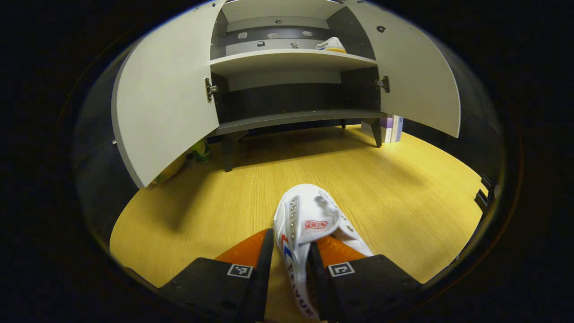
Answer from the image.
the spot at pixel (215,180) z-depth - 328 millimeters
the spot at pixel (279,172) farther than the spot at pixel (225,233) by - 151 millimeters
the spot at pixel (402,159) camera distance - 321 millimeters
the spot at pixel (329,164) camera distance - 344 millimeters
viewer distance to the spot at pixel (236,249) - 94 millimeters
